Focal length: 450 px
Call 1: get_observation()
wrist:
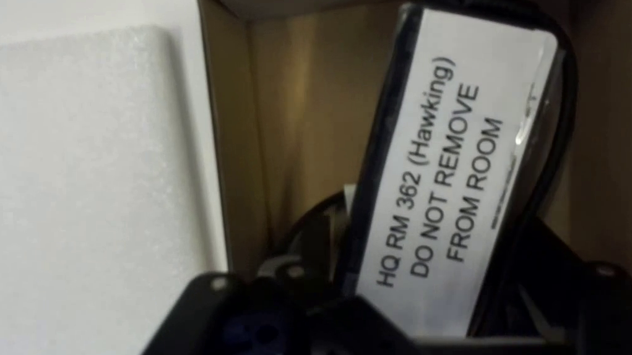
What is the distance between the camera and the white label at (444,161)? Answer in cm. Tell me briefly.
Maybe 13cm.

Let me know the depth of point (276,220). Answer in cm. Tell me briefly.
Roughly 18cm from the viewpoint.

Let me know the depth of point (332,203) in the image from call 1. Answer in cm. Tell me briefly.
Approximately 17cm.

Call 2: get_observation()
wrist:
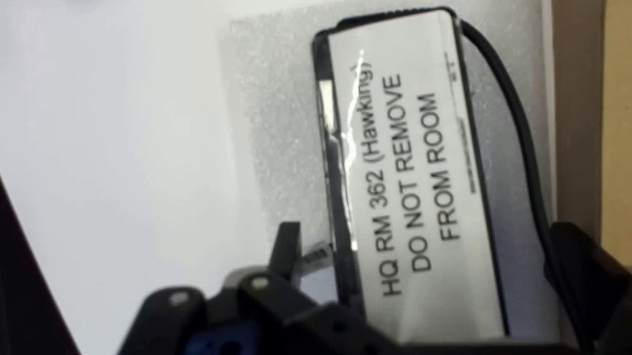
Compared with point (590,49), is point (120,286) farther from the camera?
yes

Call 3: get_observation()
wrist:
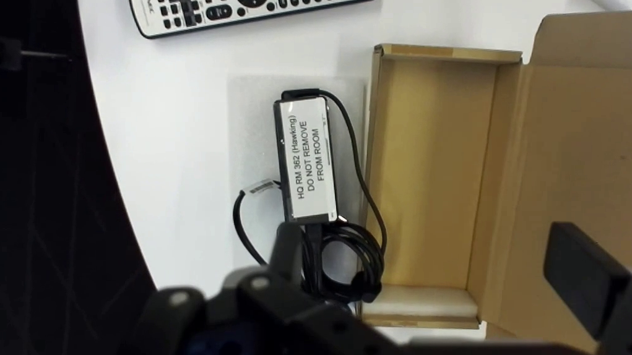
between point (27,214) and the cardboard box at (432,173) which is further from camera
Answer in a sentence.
The more distant is point (27,214).

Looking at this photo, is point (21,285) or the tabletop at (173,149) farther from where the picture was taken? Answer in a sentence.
That would be point (21,285).

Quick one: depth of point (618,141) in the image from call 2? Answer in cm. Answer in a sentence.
It's roughly 17cm from the lens.

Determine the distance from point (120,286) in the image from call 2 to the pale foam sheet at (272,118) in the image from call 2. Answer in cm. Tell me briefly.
Looks like 11cm.

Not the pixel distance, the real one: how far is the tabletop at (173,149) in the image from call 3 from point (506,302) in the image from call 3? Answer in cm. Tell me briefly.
About 34cm, straight-line.

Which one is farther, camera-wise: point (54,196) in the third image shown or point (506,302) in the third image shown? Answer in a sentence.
Point (54,196) in the third image shown, it's more distant.

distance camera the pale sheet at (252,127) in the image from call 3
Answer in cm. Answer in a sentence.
I'd say 43cm.

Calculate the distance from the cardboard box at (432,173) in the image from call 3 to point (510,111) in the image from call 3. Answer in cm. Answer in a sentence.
That's roughly 9cm.

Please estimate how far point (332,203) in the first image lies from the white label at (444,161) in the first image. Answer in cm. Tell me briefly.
~5cm

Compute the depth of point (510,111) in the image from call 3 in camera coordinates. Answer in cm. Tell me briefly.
Roughly 39cm.

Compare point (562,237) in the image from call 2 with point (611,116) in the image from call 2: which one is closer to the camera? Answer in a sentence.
Point (562,237) in the image from call 2 is nearer the lens.

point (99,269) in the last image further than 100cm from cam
yes

